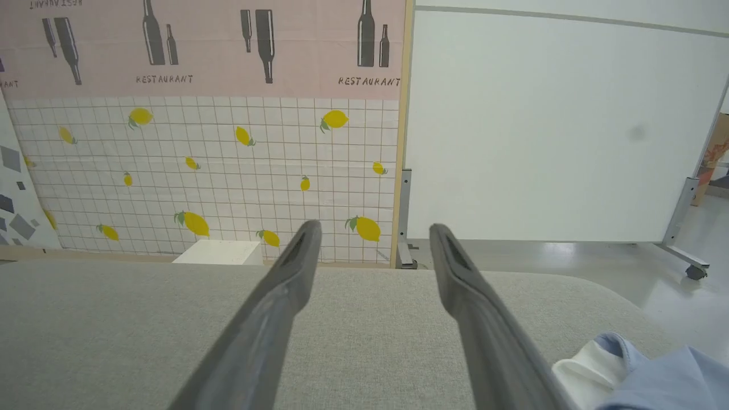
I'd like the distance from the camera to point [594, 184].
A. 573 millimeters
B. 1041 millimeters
B. 1041 millimeters
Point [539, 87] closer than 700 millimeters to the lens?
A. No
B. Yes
A. No
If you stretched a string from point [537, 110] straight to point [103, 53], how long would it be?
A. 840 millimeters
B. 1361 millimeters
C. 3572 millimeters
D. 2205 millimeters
B. 1361 millimeters
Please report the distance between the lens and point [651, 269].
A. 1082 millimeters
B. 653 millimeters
A. 1082 millimeters
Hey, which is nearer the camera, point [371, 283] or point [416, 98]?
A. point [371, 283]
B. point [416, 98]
A. point [371, 283]
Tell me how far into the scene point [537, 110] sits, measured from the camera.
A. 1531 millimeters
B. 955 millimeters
B. 955 millimeters
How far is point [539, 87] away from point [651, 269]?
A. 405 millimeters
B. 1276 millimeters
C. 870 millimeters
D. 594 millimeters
C. 870 millimeters
